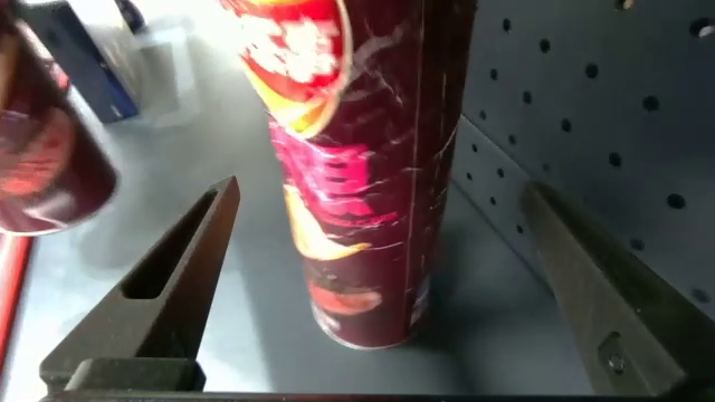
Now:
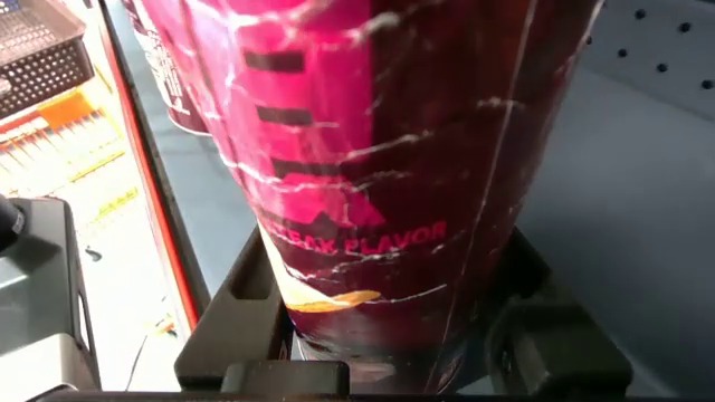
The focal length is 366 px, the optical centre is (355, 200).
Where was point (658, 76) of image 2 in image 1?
[492, 207]
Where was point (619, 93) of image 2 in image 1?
[466, 211]
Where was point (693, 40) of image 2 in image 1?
[508, 186]
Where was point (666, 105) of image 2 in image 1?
[499, 235]
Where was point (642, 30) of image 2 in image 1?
[479, 162]
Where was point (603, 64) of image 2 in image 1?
[460, 179]
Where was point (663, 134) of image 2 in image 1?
[477, 269]
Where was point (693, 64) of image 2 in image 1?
[510, 207]
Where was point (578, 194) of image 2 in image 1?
hidden
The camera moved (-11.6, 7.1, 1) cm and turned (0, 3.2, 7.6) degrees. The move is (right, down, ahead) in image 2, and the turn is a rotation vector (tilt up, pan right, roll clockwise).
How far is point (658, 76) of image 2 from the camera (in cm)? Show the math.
Same point in image 1: (492, 207)
Lens distortion: small
With the camera's turn undone = (492, 207) rotated by (0, -3.2, -7.6) degrees = (469, 190)
Parallax in x = 469 − 658 = -189 px
Pixels from centre = 469 − 355 = 114 px
Depth = (focal length × move right − pixels from centre × move ahead) / parallax = (366 × (-11.6) − 114 × 1) / (-189) = (-4245.6 − 114) / (-189) = -4359.6 / (-189) = 23.1 cm
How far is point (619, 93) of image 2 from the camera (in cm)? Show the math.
Same point in image 1: (466, 211)
Lens distortion: small
With the camera's turn undone = (466, 211) rotated by (0, -3.2, -7.6) degrees = (445, 198)
Parallax in x = 445 − 619 = -174 px
Pixels from centre = 445 − 355 = 90 px
Depth = (focal length × move right − pixels from centre × move ahead) / parallax = (366 × (-11.6) − 90 × 1) / (-174) = (-4245.6 − 90) / (-174) = -4335.6 / (-174) = 24.9 cm
